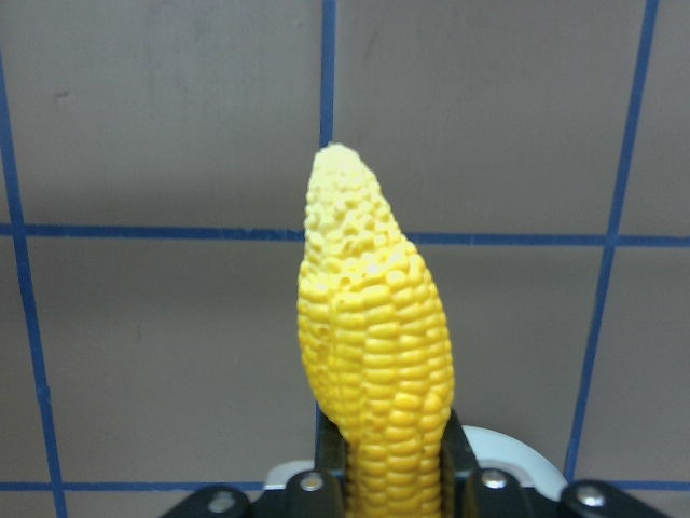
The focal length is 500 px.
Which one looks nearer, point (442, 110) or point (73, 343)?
point (442, 110)

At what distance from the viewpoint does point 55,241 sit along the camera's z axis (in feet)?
1.267

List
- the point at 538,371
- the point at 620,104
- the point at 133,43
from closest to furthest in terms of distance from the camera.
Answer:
1. the point at 133,43
2. the point at 620,104
3. the point at 538,371

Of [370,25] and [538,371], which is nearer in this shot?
[370,25]

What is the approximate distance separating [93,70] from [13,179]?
104 millimetres

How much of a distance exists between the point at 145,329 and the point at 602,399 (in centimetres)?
40.0

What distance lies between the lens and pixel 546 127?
1.241ft

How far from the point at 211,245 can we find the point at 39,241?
133 mm

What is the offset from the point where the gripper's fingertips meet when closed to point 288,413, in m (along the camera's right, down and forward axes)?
(-0.065, 0.077, 0.274)

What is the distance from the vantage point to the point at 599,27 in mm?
361

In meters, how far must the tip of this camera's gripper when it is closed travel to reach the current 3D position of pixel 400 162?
0.258

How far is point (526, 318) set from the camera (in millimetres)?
419

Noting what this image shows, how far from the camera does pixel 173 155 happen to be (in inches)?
14.67

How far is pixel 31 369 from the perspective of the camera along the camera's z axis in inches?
16.30

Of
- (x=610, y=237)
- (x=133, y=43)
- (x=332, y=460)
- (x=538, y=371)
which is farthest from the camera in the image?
(x=538, y=371)

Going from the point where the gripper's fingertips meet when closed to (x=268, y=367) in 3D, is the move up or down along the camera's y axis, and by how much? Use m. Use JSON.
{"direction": "down", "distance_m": 0.034}

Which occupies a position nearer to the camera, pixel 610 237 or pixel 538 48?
pixel 538 48

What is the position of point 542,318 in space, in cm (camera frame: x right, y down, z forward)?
(16.3, 5.1, 42.0)

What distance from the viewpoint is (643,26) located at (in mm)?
362

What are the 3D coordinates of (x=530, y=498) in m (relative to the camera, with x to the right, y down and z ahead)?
(0.042, 0.055, 0.114)

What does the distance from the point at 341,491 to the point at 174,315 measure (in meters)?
0.316

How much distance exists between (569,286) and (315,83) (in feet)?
0.857

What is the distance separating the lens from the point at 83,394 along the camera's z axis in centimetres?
42.1

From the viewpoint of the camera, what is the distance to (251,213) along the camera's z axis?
0.387 m

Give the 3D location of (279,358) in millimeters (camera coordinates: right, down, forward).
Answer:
(-59, 85, 420)

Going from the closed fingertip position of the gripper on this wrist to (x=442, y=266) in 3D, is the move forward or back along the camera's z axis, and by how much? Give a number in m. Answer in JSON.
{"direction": "forward", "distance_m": 0.244}

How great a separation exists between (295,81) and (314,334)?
0.901 ft
